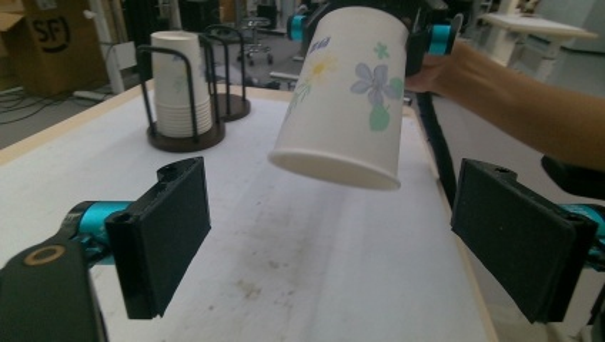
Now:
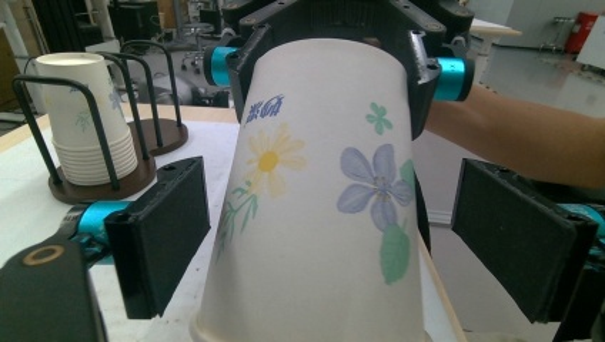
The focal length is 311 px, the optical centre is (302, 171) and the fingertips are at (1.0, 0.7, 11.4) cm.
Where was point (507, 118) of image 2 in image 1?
[534, 102]
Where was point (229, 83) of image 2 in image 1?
[301, 36]
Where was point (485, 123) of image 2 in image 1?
[513, 101]
